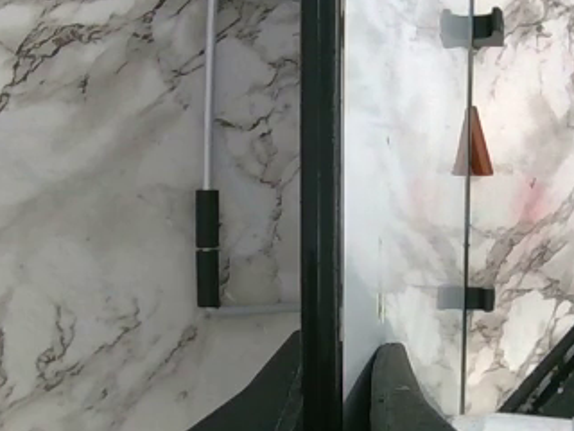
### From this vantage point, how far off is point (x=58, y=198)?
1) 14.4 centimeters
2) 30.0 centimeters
2) 30.0 centimeters

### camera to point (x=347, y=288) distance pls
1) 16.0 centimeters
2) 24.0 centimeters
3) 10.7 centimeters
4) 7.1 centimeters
3) 10.7 centimeters

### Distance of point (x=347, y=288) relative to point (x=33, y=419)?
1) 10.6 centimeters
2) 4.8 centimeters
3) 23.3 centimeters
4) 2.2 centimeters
3) 23.3 centimeters

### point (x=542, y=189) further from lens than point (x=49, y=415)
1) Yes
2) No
1) Yes

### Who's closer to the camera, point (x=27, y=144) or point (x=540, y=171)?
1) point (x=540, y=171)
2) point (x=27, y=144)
2) point (x=27, y=144)

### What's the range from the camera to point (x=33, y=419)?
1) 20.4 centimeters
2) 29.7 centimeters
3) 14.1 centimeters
2) 29.7 centimeters

